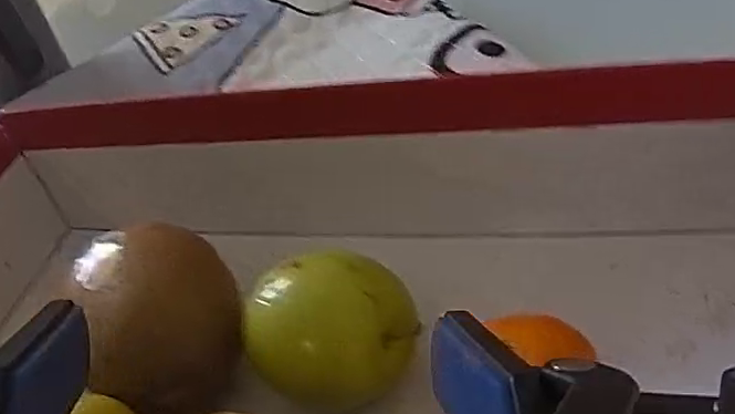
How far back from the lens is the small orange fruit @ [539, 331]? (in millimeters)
195 mm

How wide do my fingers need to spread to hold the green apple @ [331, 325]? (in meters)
0.049 m

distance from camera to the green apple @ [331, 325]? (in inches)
8.5 in

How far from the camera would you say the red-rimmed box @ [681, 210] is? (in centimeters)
23.3 cm

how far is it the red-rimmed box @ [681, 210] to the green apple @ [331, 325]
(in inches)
4.6 in

